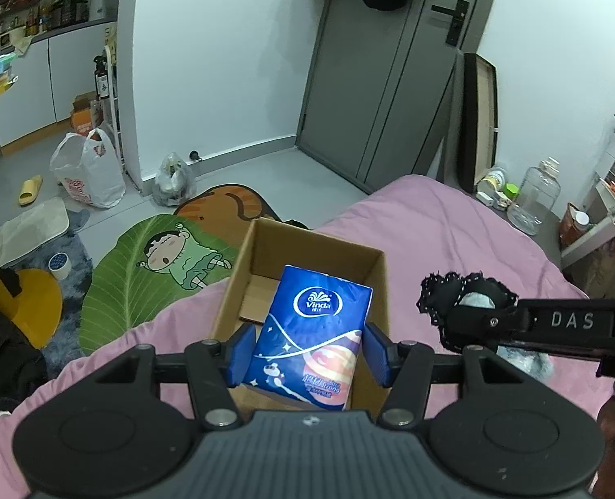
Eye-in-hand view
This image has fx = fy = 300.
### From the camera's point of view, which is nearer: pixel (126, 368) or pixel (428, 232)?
pixel (126, 368)

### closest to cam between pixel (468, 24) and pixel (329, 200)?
pixel (468, 24)

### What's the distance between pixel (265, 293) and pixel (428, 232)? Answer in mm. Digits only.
328

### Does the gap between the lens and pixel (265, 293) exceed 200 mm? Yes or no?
Yes

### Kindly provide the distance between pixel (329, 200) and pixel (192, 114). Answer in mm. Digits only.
727

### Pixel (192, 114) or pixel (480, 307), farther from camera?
pixel (192, 114)

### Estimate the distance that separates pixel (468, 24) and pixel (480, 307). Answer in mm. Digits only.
1193

